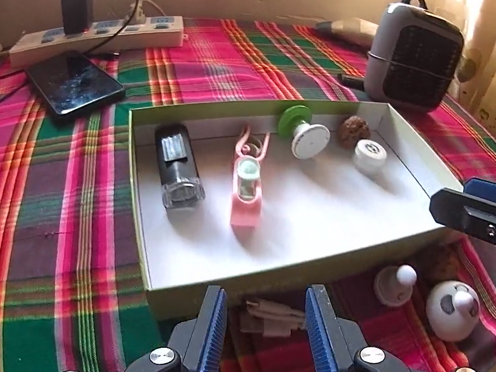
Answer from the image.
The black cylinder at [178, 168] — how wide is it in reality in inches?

1.0

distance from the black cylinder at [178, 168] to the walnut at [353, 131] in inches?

6.1

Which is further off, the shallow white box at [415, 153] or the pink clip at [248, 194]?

shallow white box

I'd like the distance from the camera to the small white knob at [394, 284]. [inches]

6.9

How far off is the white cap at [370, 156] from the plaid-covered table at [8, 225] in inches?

11.0

